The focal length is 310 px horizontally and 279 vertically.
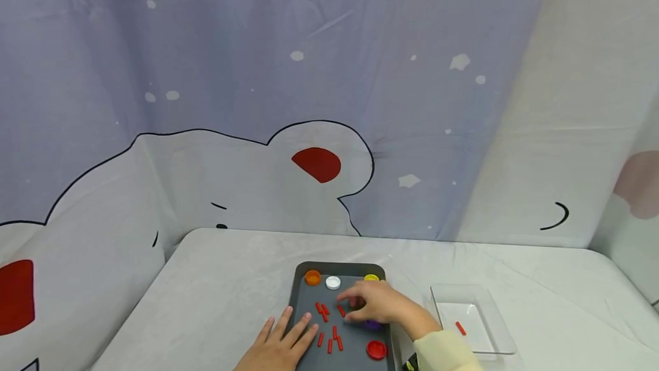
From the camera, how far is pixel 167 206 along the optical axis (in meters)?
0.73

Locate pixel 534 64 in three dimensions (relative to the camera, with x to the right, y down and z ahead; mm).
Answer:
(335, -219, 537)

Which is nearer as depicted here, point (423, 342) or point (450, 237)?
point (423, 342)

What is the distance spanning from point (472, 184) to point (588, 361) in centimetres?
38.0

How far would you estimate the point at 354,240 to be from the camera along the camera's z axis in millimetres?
805

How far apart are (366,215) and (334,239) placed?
0.12 meters

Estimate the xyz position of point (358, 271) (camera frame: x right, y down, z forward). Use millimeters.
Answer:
(63, 204, 674)

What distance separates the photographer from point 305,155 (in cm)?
66.7

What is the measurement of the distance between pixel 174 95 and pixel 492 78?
581 millimetres

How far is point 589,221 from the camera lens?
728 mm

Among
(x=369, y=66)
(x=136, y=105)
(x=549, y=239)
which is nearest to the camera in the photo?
(x=369, y=66)

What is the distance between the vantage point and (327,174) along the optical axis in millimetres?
693

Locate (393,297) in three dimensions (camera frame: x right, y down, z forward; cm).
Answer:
(10.7, 20.7, 52.6)

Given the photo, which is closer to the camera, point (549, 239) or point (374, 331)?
point (374, 331)

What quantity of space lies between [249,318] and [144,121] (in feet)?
1.60

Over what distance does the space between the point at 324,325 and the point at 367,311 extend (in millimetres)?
99

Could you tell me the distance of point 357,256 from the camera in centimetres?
73.2

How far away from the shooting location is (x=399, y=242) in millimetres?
789

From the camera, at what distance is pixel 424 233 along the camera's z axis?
0.78 metres

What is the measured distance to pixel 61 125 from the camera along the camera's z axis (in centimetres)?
48.1

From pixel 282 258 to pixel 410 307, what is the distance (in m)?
0.34

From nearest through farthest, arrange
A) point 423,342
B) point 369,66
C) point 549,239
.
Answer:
point 423,342 < point 369,66 < point 549,239

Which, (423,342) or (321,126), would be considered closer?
(423,342)
